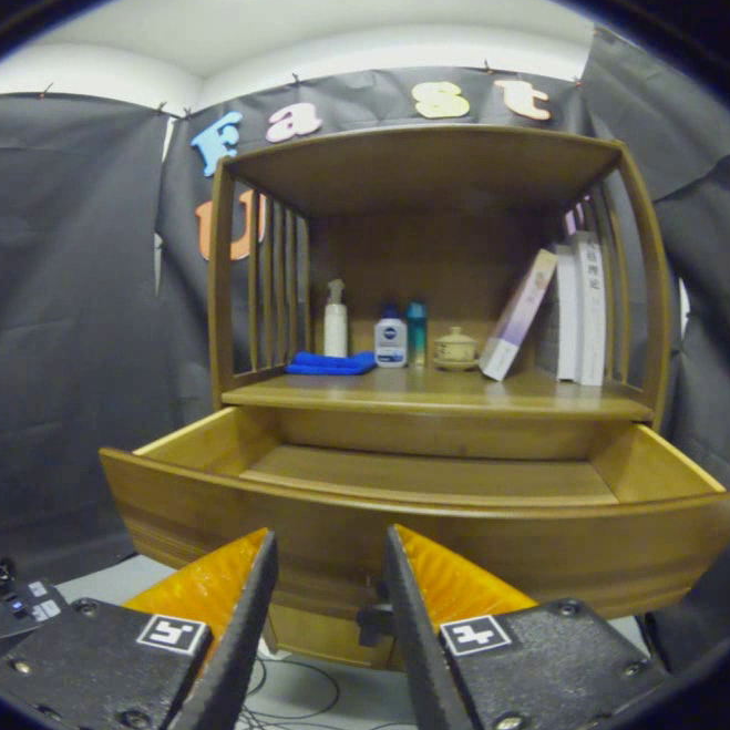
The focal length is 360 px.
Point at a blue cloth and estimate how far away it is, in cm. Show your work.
Pixel: (310, 365)
Edges: (289, 364), (374, 363)
Apparent size = sqrt((374 - 289)^2 + (364 - 363)^2) = 85 px
Physical size ≈ 15.1 cm
Depth = focal length * physical size / apparent size = 360 * 15.1 / 85 = 64.0 cm
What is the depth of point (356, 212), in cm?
66.1
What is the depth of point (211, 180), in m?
1.023
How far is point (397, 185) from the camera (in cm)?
51.0
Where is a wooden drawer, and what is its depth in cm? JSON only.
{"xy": [552, 531], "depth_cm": 16.1}
